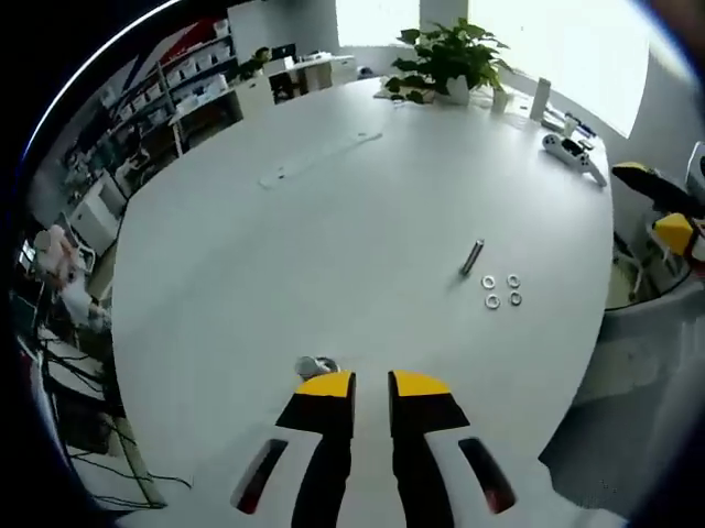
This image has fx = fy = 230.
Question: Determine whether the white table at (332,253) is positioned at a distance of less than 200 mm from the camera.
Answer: No.

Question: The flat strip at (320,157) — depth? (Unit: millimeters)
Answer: The depth is 432 mm.

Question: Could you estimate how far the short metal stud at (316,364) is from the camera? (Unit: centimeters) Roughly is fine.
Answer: That's 16 cm.

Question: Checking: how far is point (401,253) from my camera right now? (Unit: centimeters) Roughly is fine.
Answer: I'd estimate 29 cm.

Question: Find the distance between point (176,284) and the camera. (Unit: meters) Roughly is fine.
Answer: The camera is 0.28 m from point (176,284).

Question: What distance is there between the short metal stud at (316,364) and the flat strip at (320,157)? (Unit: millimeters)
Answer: My estimate is 410 mm.

